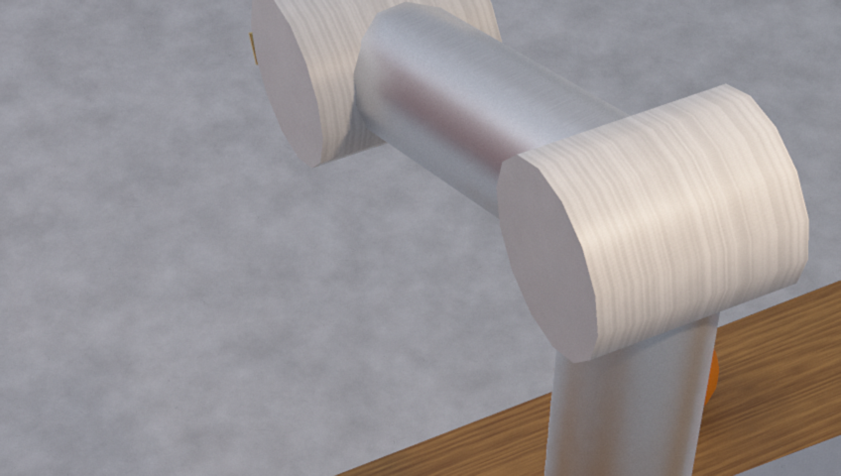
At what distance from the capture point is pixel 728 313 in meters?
2.758

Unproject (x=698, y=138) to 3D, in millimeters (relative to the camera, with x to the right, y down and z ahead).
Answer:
(133, -48, 1099)

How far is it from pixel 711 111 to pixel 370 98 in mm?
241

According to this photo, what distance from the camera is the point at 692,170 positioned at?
1088mm

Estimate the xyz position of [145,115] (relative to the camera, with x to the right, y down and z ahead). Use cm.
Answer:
(-36.0, -16.0, 299.9)

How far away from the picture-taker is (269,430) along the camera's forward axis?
103.89 inches

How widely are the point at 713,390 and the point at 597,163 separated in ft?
2.405

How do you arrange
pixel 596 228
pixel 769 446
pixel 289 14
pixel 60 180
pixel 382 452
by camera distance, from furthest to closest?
pixel 60 180 > pixel 382 452 > pixel 769 446 > pixel 289 14 > pixel 596 228

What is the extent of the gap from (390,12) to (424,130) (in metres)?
0.099

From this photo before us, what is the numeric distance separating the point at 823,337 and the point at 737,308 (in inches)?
35.13

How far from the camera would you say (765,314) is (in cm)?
189.0

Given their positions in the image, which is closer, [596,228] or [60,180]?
[596,228]

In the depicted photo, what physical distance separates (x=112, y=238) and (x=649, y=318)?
1.823m

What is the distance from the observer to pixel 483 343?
107.39 inches

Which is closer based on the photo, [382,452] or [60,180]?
[382,452]

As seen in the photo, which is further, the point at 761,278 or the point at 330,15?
the point at 330,15

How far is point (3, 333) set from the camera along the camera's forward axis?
2742mm

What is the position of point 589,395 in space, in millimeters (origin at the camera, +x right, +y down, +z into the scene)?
(88, 81, 1186)

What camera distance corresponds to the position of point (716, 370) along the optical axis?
1786mm

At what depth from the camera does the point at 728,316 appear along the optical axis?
2.755m

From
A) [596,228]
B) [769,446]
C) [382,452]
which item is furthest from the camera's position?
[382,452]

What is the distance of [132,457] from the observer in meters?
2.613

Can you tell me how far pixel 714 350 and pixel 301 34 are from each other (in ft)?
2.030
